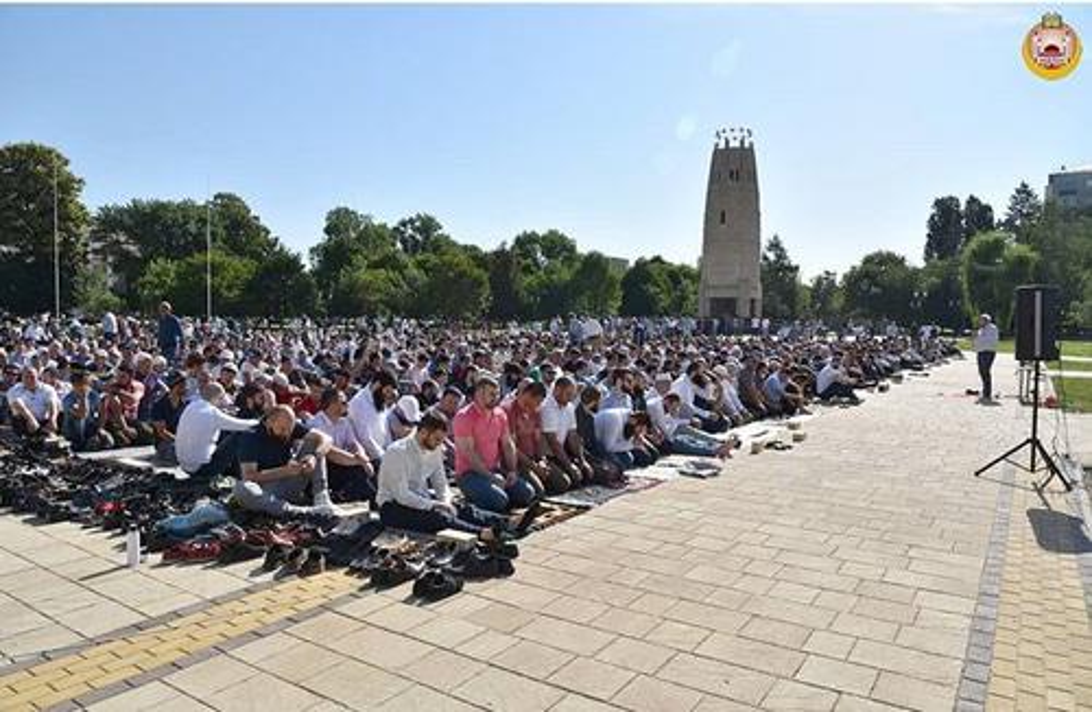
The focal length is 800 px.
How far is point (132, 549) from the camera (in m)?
6.273
